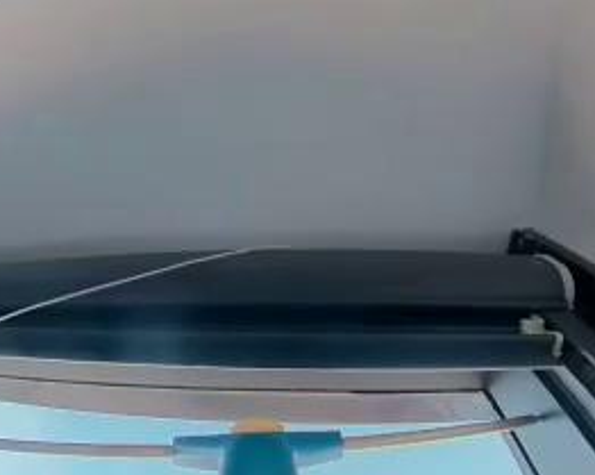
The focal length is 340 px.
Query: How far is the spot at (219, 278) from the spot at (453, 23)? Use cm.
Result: 26.6cm
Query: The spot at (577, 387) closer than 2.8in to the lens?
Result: no
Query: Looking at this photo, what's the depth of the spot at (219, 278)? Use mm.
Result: 211mm
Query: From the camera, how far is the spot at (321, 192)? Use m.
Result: 0.294m
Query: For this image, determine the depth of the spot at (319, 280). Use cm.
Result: 21.4cm
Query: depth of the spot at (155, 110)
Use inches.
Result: 10.6in
